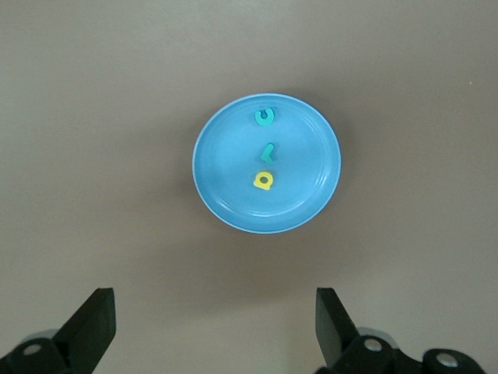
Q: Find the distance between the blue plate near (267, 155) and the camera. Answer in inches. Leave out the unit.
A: 18.3
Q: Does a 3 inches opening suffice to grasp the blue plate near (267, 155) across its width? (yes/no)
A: No
